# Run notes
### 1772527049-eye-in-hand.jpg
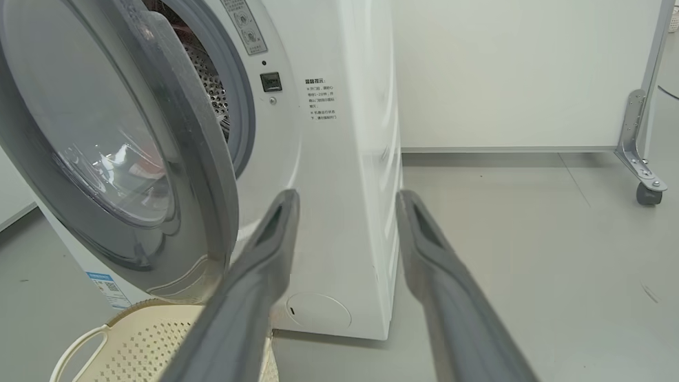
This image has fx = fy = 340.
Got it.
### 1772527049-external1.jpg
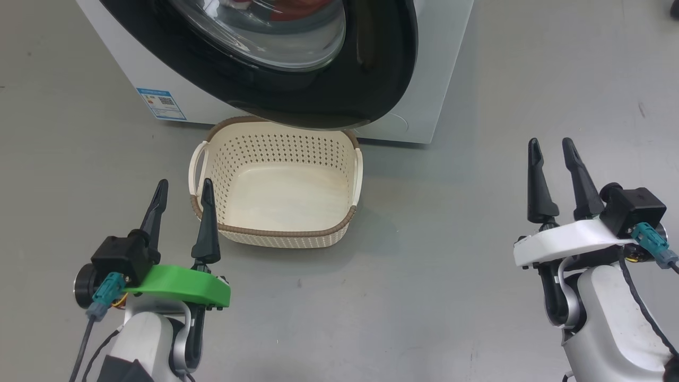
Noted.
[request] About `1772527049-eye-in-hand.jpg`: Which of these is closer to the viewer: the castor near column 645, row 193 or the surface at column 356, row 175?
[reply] The surface at column 356, row 175 sits closer.
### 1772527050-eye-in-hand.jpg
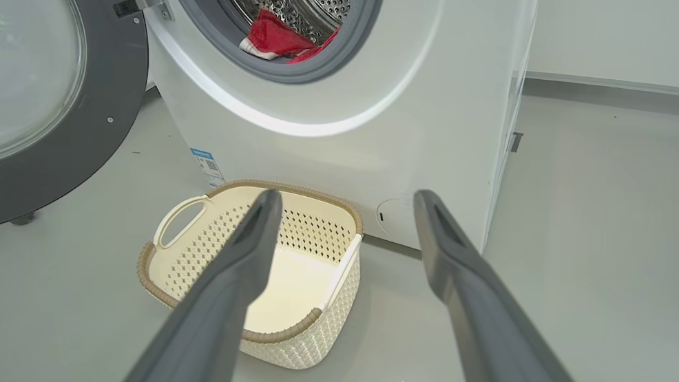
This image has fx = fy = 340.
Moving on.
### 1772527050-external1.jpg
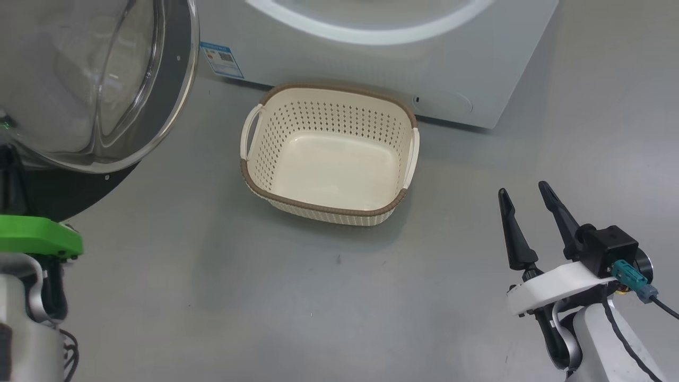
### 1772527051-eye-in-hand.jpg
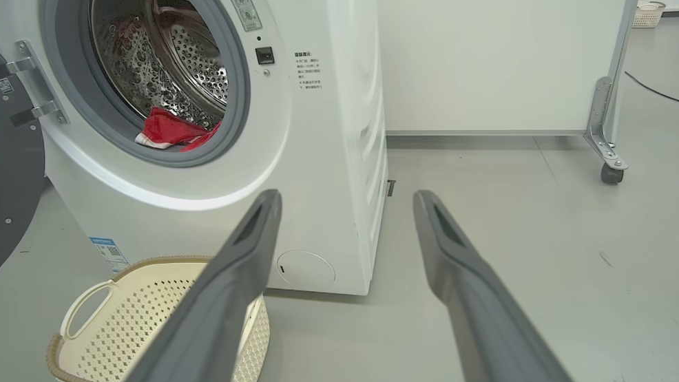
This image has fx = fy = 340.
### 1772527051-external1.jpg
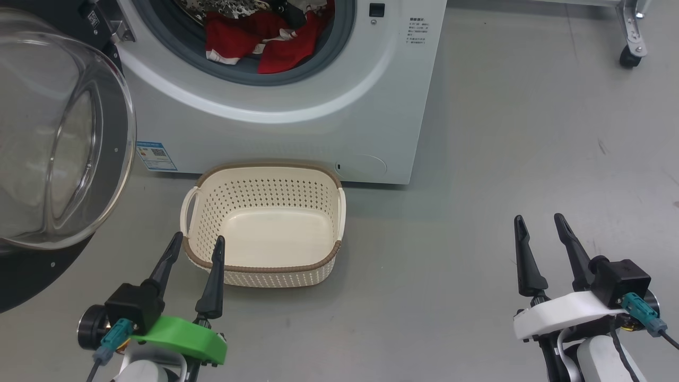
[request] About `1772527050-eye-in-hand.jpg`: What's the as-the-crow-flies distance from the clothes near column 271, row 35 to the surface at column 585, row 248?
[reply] Roughly 592mm.
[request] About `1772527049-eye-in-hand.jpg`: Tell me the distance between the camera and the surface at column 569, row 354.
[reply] Roughly 491mm.
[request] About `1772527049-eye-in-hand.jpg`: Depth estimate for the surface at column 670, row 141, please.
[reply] About 957mm.
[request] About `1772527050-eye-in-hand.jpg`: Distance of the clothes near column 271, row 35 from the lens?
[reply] 515mm, roughly.
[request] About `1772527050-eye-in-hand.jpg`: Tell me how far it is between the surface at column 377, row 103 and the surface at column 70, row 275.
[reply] Roughly 669mm in a straight line.
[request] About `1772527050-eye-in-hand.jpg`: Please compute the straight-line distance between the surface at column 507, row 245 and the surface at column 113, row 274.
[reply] They're about 710mm apart.
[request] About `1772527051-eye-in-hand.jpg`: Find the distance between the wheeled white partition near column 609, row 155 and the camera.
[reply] 823mm.
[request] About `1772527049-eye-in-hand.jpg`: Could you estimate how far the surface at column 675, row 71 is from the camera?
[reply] I'd estimate 1386mm.
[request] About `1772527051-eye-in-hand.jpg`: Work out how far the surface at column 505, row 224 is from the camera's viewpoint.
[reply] Roughly 741mm.
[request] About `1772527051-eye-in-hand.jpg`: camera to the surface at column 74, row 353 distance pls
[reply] Roughly 462mm from the viewpoint.
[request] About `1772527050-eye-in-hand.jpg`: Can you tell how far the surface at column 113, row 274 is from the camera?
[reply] The surface at column 113, row 274 sits about 623mm away.
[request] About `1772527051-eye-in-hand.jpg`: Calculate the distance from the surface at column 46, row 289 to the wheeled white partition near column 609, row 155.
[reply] Around 1391mm, point to point.
